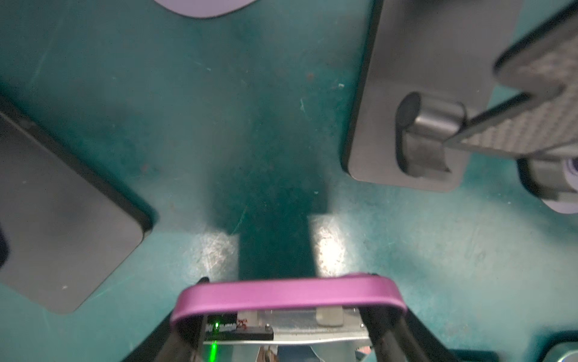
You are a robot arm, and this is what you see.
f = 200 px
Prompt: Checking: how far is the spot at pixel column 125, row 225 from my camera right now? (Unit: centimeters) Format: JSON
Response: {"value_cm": 10.2}

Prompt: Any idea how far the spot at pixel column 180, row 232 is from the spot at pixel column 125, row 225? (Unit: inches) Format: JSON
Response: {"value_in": 1.0}

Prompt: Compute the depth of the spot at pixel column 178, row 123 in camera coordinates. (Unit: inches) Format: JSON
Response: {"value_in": 4.0}

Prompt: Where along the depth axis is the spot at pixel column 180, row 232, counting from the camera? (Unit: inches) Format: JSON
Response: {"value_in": 4.5}

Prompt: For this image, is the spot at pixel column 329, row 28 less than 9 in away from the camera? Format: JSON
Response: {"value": true}

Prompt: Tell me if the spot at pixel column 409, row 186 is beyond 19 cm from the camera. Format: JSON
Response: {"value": false}

